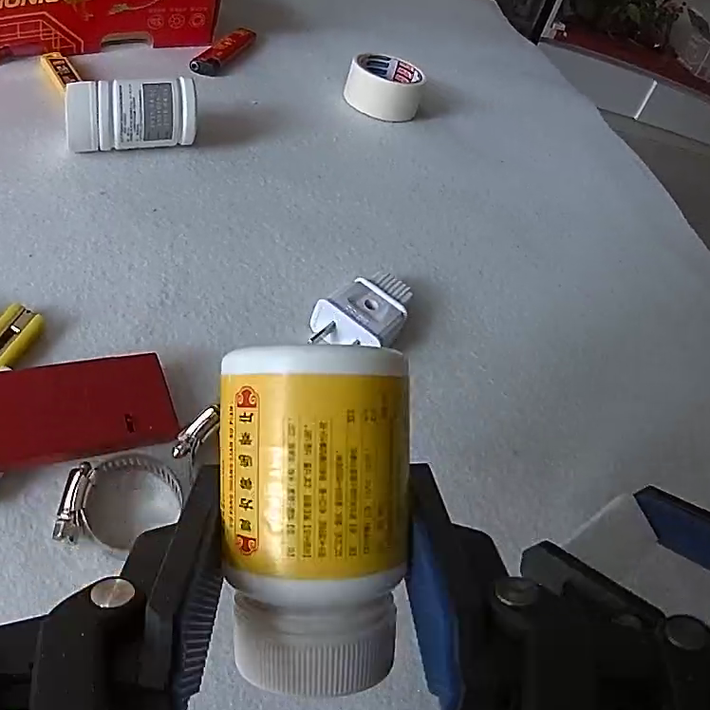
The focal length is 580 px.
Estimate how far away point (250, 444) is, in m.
0.095
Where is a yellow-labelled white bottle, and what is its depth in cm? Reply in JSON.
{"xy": [313, 422], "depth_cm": 9.3}
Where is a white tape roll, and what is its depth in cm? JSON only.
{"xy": [382, 88], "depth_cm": 35.4}
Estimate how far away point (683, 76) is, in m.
1.698
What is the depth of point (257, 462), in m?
0.094
